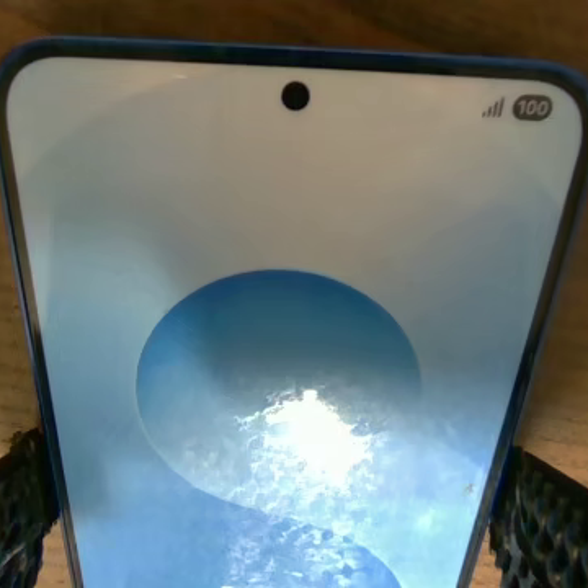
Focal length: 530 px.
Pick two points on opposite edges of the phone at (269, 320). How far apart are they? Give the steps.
Physical span ≈ 7.5 cm
Edge pixels: (23, 309), (540, 333)
Span in pixels = √((540 − 23)² + (333 − 309)²) = 518 px
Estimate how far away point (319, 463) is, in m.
0.084
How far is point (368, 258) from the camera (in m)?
0.071
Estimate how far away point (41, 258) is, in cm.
7.2
